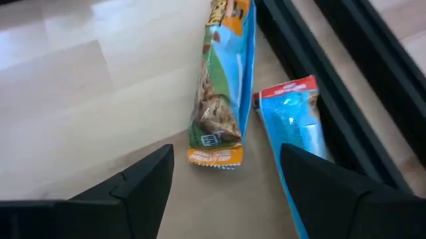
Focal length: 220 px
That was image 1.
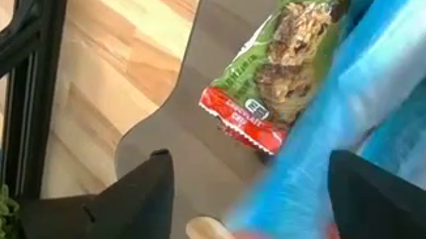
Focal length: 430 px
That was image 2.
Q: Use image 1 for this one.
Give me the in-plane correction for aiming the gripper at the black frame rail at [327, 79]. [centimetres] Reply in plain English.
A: Translate 6.3 cm right and 3.0 cm up.
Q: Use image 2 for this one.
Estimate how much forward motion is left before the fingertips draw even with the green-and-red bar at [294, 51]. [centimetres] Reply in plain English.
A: Looks like 6.3 cm.
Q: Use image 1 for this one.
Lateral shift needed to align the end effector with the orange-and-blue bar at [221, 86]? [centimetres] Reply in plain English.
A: 0.5 cm left, approximately.
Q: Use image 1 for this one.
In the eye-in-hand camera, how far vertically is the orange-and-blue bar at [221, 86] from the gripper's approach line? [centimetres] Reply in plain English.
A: 2.8 cm up relative to the gripper axis.
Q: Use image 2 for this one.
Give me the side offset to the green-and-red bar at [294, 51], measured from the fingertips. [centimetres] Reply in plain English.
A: 1.7 cm right.
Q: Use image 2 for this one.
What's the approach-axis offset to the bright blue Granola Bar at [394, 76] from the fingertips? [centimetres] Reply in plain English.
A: Approximately 3.8 cm.
